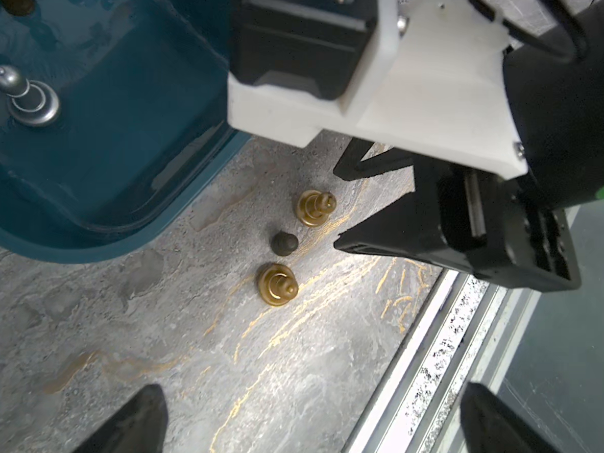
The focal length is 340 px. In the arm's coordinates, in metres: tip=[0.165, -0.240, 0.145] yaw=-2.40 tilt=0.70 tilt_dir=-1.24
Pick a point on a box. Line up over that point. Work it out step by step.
Box: at (152, 80)
Where the gripper would land: (251, 329)
Gap right in the picture: about -0.067 m
Gap up in the picture: about 0.147 m
Picture right, in the arm's axes = (cos(yaw), sin(yaw)) = (cos(-2.40), sin(-2.40)) = (-0.737, -0.675)
Picture up, in the arm's axes = (-sin(yaw), cos(yaw)) = (0.675, -0.737)
Move = gap right * picture right + gap up * picture up = -0.067 * (-0.737, -0.675) + 0.147 * (0.675, -0.737) = (0.149, -0.063) m
New position = tip + move = (0.165, -0.240) + (0.149, -0.063) = (0.314, -0.303) m
Length of the move = sqrt(0.149^2 + (-0.063)^2) = 0.162 m
Lined up already (within 0.02 m)? 0.162 >= 0.02, so no
